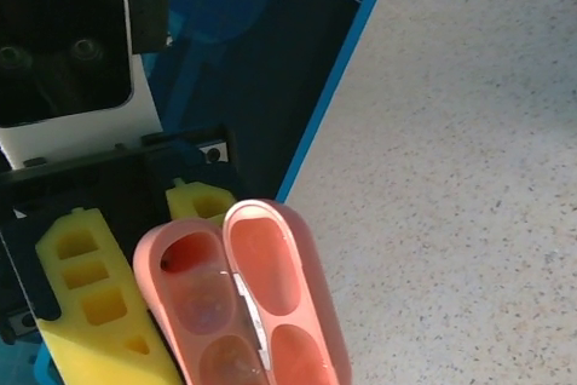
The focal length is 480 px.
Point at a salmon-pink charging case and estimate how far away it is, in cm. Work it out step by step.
Location: (238, 298)
Edge pixels: (172, 347), (331, 298)
Size in pixels = √((331 − 172)² + (347 − 298)²) = 166 px
Real size ≈ 4.0 cm
Distance from the camera = focal length × real size ÷ size in pixels = 480 × 4.0 ÷ 166 = 11.6 cm
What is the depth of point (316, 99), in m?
0.737
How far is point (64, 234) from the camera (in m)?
0.132
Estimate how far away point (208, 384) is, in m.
0.116
